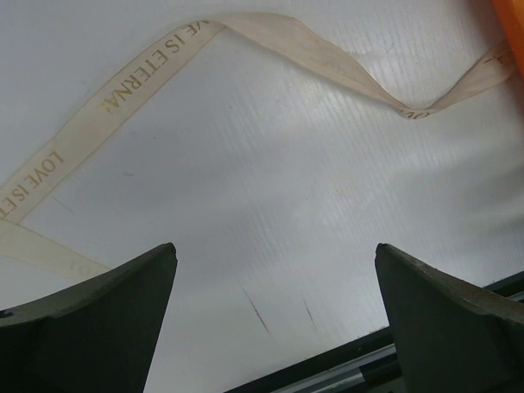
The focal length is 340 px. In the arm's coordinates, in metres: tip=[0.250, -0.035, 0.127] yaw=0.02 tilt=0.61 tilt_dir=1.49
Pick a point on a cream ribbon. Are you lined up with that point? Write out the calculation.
Cream ribbon: pixel (280, 34)
Going straight down, the gripper lands at: (267, 193)
Gap right in the image ≈ 0.010 m
Gap up in the image ≈ 0.111 m
Image right, in the arm's axes = (cos(yaw), sin(yaw)) = (cos(0.02), sin(0.02)) = (1.000, 0.020)
Image up, in the arm's axes = (-sin(yaw), cos(yaw)) = (-0.020, 1.000)
Move = gap right · image right + gap up · image up = 0.010 · (1.000, 0.020) + 0.111 · (-0.020, 1.000) = (0.008, 0.111) m
New position = tip + move = (0.250, -0.035) + (0.008, 0.111) = (0.258, 0.076) m
Distance to move = √(0.008² + 0.111²) = 0.111 m
Lined up (within 0.02 m)? 0.111 ≥ 0.02, so no
